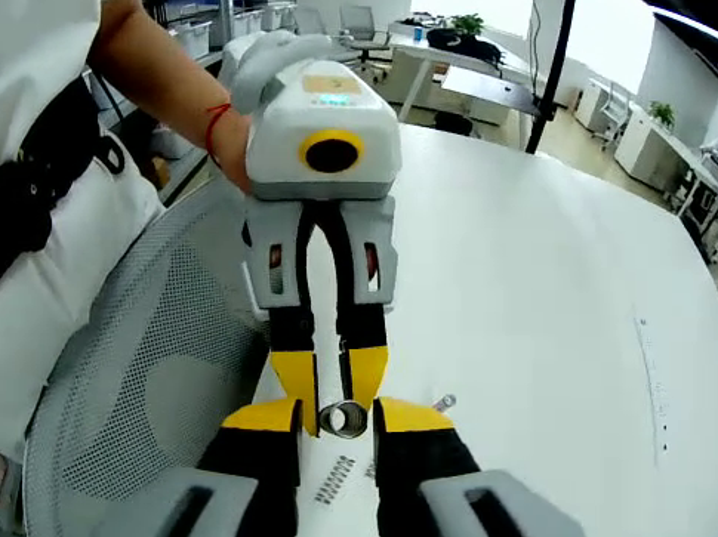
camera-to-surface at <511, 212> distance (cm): 51.5
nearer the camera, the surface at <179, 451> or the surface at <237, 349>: surface at <179, 451>
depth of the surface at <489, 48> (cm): 159.3
